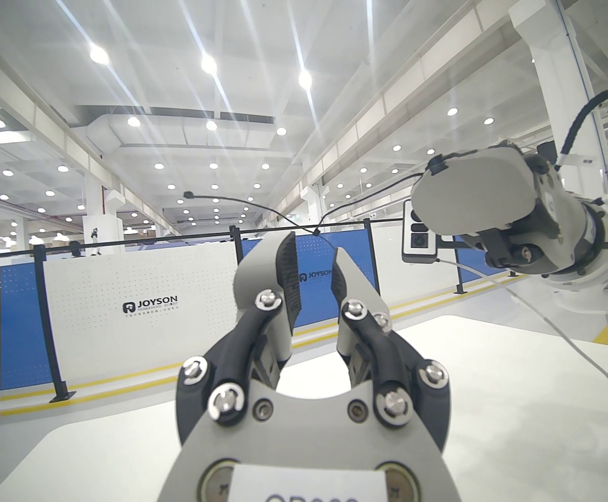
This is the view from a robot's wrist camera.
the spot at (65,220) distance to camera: 5027 millimeters.
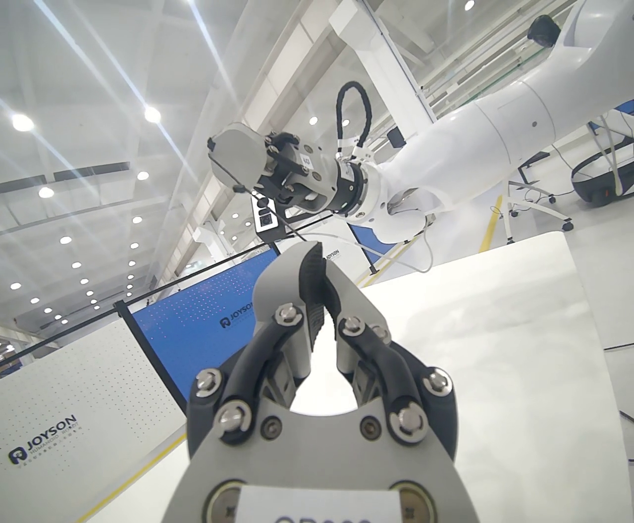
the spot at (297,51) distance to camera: 3330 millimeters.
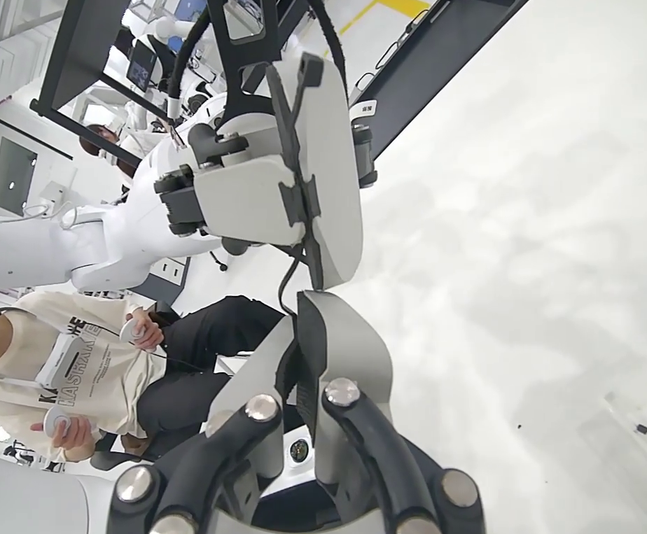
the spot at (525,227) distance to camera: 255 millimeters.
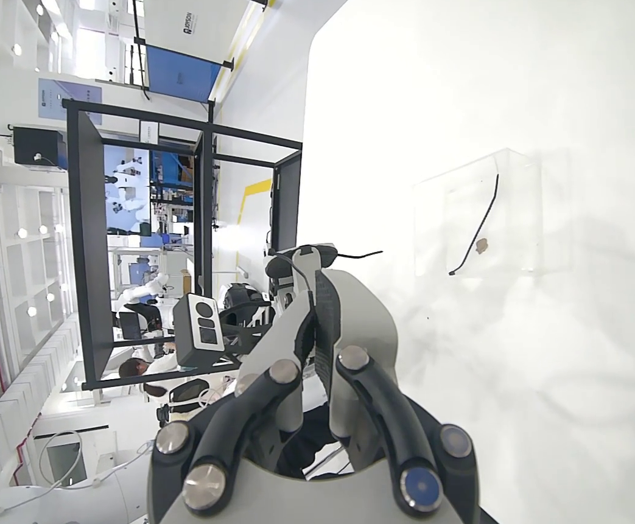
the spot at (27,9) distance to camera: 2954 millimeters.
